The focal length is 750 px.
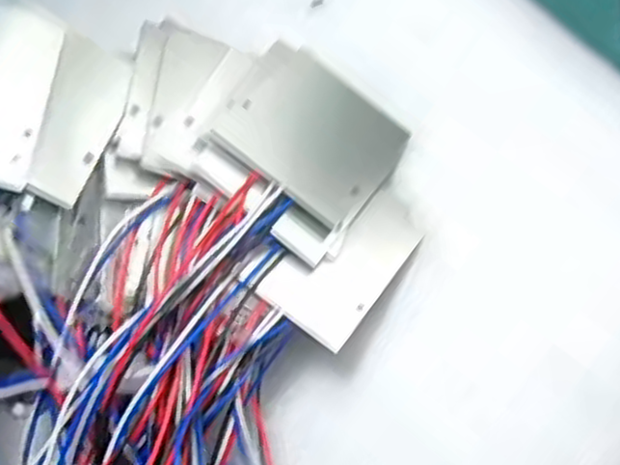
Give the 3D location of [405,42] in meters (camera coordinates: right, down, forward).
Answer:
(0.043, -0.084, 0.338)

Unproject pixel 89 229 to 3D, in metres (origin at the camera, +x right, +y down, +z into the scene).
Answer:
(-0.081, -0.001, 0.283)

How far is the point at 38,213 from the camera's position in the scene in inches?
10.83

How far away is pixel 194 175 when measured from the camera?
11.24 inches

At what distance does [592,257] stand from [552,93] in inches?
2.92

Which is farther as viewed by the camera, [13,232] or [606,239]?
[606,239]

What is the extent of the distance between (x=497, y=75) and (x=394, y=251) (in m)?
0.093

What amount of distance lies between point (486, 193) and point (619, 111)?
0.067 metres

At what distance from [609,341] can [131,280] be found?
192mm

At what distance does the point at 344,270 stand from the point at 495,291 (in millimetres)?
66

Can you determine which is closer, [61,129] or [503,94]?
[61,129]

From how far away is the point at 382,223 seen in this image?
31.5 cm

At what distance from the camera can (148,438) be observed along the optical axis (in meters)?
0.259

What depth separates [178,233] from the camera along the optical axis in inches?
11.16

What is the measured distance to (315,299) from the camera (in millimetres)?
287

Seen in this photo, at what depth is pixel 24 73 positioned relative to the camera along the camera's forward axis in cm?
27.9

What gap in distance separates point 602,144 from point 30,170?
0.751 feet

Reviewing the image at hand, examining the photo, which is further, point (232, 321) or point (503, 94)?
point (503, 94)

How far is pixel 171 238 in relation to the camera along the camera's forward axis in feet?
0.933

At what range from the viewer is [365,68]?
0.335 meters

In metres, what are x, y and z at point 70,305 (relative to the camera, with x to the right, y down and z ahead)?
(-0.086, 0.027, 0.274)
